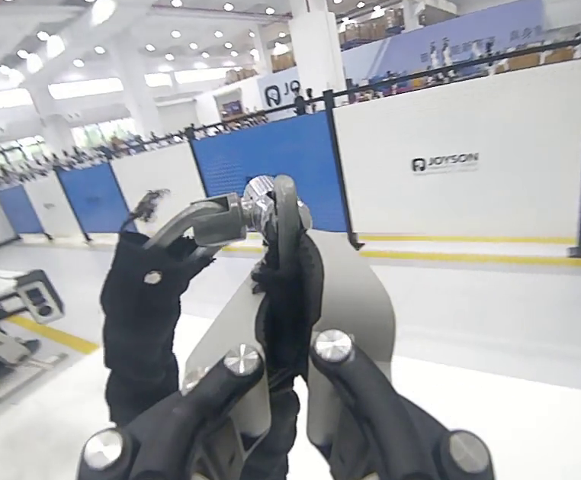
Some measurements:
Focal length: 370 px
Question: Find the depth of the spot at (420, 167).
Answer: about 2.50 metres

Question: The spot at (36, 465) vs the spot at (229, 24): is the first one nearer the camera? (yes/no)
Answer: yes

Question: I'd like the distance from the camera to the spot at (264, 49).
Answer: about 5.67 metres

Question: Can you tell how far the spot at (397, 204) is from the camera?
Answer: about 2.69 metres

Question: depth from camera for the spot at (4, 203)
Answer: about 5.77 metres

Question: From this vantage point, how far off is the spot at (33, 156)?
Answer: about 5.81 metres

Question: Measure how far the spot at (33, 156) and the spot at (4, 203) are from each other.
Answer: about 0.89 metres

